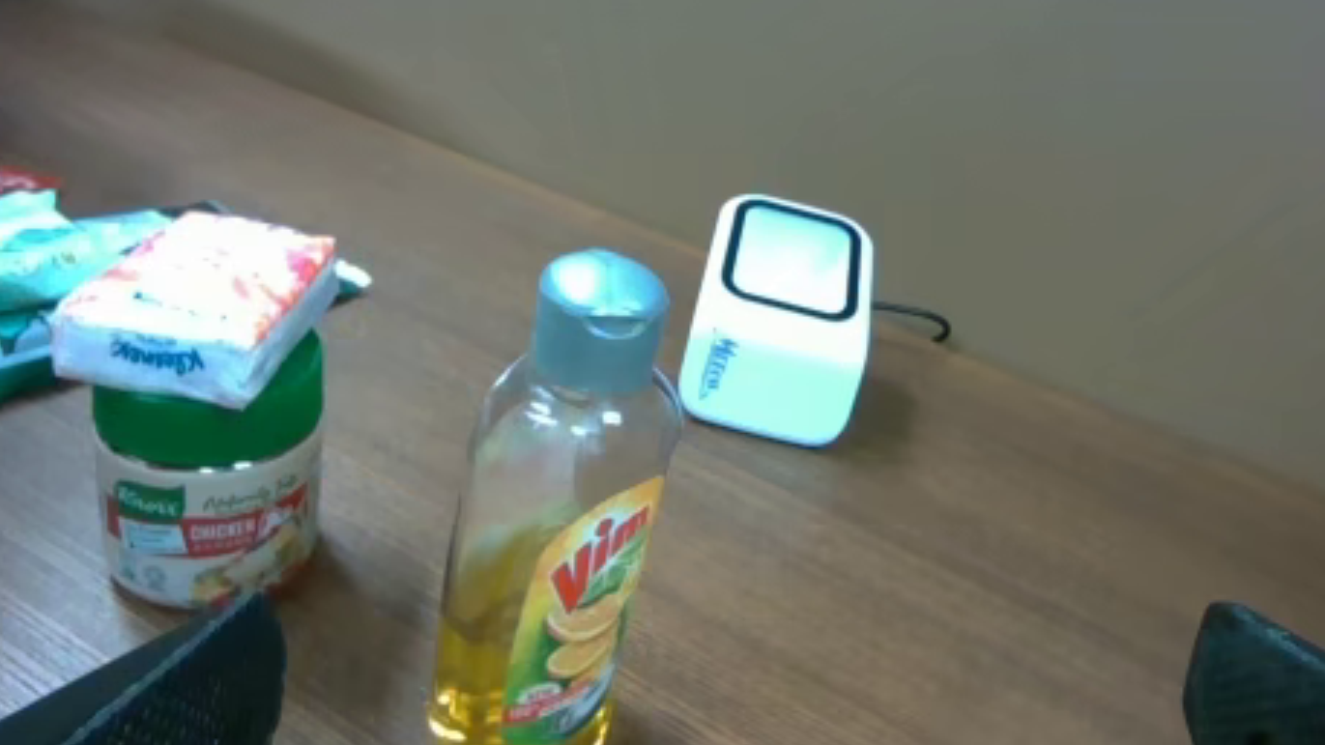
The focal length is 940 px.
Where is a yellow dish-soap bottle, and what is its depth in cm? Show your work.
Location: (581, 410)
Opposite edges: (462, 507), (645, 552)
Apparent size = √((645 − 462)² + (552 − 507)²) = 188 px
Actual size ≈ 4.8 cm
Distance from the camera = focal length × actual size / apparent size = 940 × 4.8 / 188 = 24.0 cm
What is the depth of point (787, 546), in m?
0.410
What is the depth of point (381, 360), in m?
0.464
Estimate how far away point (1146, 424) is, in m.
0.602
